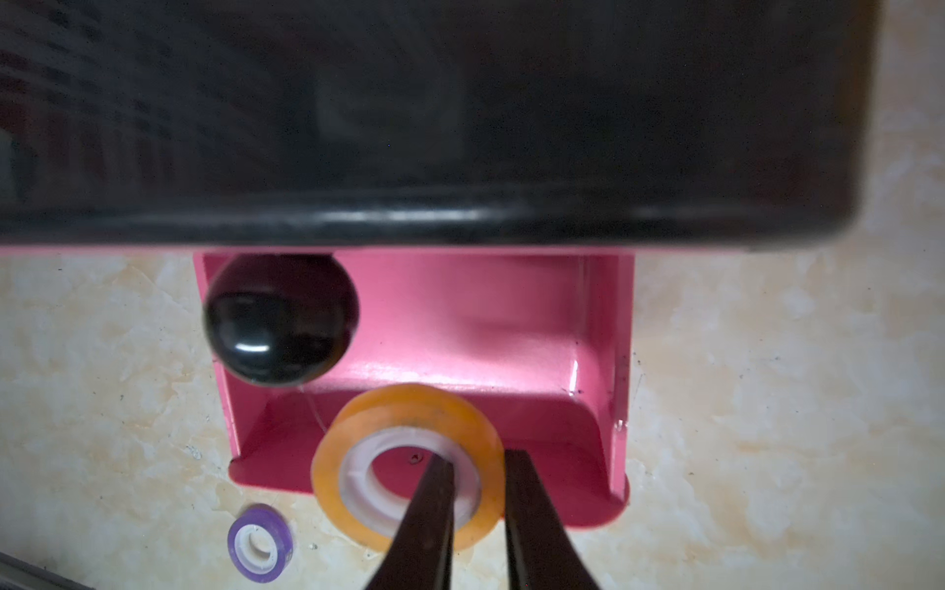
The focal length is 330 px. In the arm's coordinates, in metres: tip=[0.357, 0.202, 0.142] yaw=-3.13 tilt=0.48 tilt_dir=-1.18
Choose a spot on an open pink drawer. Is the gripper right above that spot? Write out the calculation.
Open pink drawer: pixel (486, 327)
Where the gripper would land: (477, 478)
Error right in the image ≈ -0.009 m (measured in the arm's xy plane; from this camera angle, the point appears right of the landing spot)
Error up in the image ≈ 0.032 m
Image right, in the arm's axes = (cos(yaw), sin(yaw)) = (cos(-3.13), sin(-3.13)) = (-1.000, -0.012)
Image up, in the arm's axes = (-sin(yaw), cos(yaw)) = (0.012, -1.000)
Move = error right × image right + error up × image up = -0.009 × (-1.000, -0.012) + 0.032 × (0.012, -1.000) = (0.009, -0.032) m
Target = tip + move = (0.357, 0.202) + (0.009, -0.032) = (0.366, 0.170) m
Distance to move = √(0.009² + (-0.032)²) = 0.033 m
Lined up (within 0.02 m)? 0.033 ≥ 0.02, so no
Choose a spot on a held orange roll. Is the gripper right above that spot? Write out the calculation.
Held orange roll: pixel (409, 408)
Where the gripper would land: (477, 478)
Error right in the image ≈ -0.016 m
Error up in the image ≈ 0.022 m
Image right, in the arm's axes = (cos(yaw), sin(yaw)) = (cos(-3.13), sin(-3.13)) = (-1.000, -0.012)
Image up, in the arm's axes = (-sin(yaw), cos(yaw)) = (0.012, -1.000)
Move = error right × image right + error up × image up = -0.016 × (-1.000, -0.012) + 0.022 × (0.012, -1.000) = (0.016, -0.022) m
Target = tip + move = (0.357, 0.202) + (0.016, -0.022) = (0.373, 0.180) m
Distance to move = √(0.016² + (-0.022)²) = 0.027 m
Lined up (within 0.02 m)? 0.027 ≥ 0.02, so no
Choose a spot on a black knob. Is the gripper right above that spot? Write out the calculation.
Black knob: pixel (278, 318)
Where the gripper would land: (477, 478)
Error right in the image ≈ -0.035 m
Error up in the image ≈ 0.045 m
Image right, in the arm's axes = (cos(yaw), sin(yaw)) = (cos(-3.13), sin(-3.13)) = (-1.000, -0.012)
Image up, in the arm's axes = (-sin(yaw), cos(yaw)) = (0.012, -1.000)
Move = error right × image right + error up × image up = -0.035 × (-1.000, -0.012) + 0.045 × (0.012, -1.000) = (0.036, -0.045) m
Target = tip + move = (0.357, 0.202) + (0.036, -0.045) = (0.393, 0.157) m
Distance to move = √(0.036² + (-0.045)²) = 0.058 m
Lined up (within 0.02 m)? 0.058 ≥ 0.02, so no
